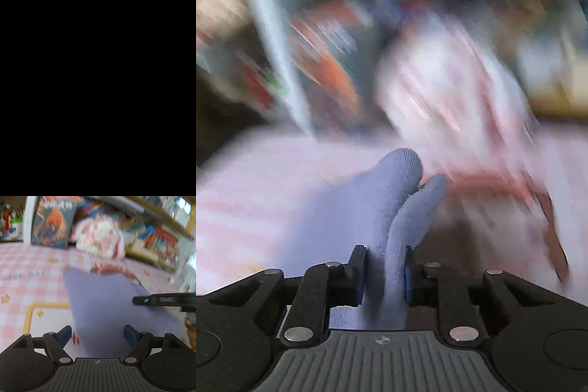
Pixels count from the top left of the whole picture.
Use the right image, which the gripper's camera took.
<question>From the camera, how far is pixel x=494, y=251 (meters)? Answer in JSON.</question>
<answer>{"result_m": 0.251}</answer>
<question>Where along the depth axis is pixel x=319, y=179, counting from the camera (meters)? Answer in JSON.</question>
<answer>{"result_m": 0.436}</answer>
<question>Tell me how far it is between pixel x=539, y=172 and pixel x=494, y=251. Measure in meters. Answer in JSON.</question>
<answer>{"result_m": 0.138}</answer>
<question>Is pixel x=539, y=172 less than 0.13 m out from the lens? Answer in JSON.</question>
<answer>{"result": false}</answer>
